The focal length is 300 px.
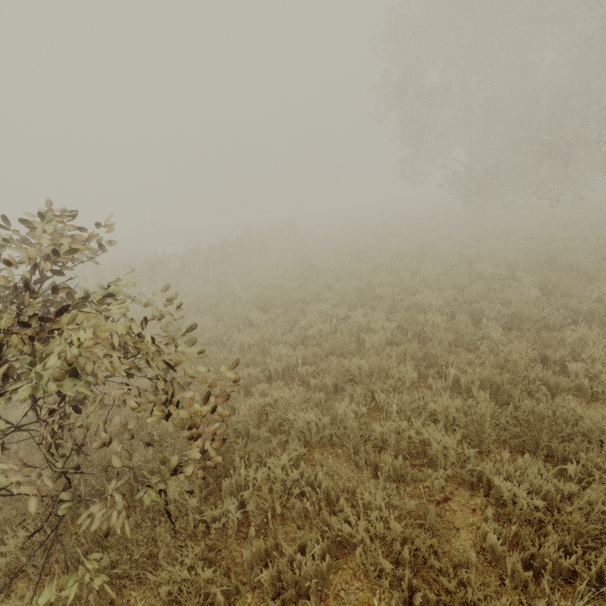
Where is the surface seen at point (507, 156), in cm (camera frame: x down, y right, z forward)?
(-957, 1341, 1983)

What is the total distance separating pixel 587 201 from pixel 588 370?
24.3 meters

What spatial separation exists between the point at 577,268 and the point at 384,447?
30.1 feet

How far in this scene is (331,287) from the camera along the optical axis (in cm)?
1116

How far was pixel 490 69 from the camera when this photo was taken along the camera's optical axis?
73.1 ft

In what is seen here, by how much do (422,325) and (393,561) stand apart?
16.4 feet

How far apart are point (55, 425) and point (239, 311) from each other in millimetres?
6697

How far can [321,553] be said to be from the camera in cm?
290

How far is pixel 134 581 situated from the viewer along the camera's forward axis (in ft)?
9.14

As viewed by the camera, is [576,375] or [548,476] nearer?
[548,476]

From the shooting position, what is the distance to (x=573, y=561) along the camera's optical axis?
2535 millimetres

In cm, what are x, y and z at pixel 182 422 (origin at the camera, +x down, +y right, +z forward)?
(137, -138, 346)

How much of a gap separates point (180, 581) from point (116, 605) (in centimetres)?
94

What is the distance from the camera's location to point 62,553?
3.28 m

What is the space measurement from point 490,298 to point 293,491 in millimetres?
7083

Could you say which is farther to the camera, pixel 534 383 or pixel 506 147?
pixel 506 147

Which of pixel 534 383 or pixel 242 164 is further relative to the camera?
pixel 242 164

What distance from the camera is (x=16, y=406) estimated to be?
618 cm

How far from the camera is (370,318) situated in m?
7.64

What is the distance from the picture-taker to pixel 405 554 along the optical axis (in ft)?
8.91

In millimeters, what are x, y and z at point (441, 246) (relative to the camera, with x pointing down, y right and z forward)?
(-2657, 6542, 14289)

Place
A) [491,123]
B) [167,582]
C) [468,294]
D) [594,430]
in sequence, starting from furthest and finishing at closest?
[491,123] > [468,294] > [594,430] > [167,582]

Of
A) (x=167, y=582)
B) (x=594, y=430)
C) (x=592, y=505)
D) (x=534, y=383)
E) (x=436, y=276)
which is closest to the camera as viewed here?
(x=167, y=582)
